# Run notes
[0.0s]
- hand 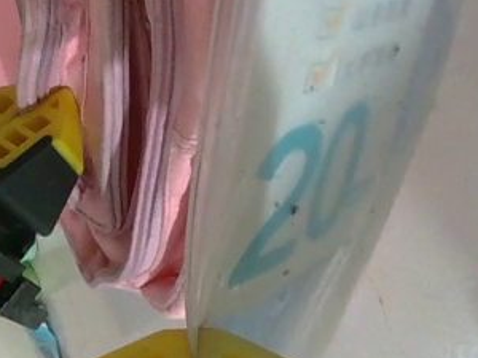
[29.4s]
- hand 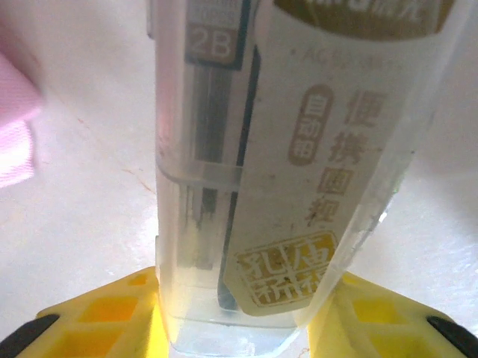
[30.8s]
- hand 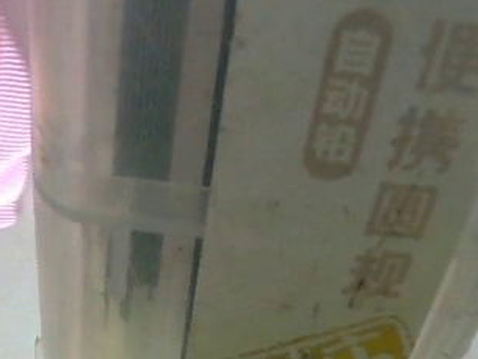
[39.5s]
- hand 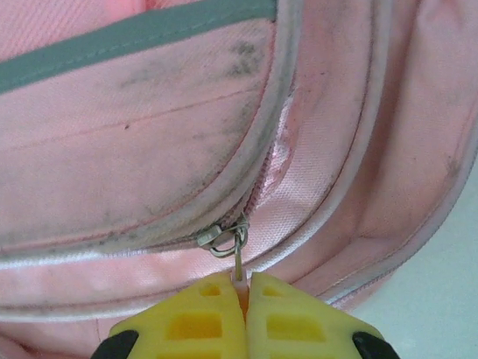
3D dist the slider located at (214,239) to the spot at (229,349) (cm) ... 6.0
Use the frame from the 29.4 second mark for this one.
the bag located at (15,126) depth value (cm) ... 11.3
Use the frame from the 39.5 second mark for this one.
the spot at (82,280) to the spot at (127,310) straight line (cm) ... 2.2
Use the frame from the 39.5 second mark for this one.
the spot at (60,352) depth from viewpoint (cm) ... 17.4
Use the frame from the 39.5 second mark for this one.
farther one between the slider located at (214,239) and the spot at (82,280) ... spot at (82,280)
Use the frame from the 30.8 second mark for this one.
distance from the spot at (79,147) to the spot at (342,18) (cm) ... 2.4
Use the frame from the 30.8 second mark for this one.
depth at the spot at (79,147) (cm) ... 5.3
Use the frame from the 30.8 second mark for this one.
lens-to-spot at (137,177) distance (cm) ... 5.3
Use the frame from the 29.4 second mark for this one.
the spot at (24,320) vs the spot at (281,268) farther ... spot at (24,320)
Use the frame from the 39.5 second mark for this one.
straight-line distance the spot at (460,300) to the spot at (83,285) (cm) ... 17.9
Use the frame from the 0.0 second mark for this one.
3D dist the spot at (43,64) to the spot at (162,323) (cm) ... 27.5
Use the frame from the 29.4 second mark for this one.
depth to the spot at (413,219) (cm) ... 10.4
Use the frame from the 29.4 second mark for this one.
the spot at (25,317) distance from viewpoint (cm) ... 19.4
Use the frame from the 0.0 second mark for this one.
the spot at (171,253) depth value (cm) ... 30.4
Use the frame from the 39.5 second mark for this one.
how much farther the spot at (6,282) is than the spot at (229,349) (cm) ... 8.6
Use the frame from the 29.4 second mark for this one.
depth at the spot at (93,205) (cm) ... 12.9
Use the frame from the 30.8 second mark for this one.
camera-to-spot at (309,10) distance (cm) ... 4.8
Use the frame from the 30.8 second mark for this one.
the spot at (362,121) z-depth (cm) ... 5.2
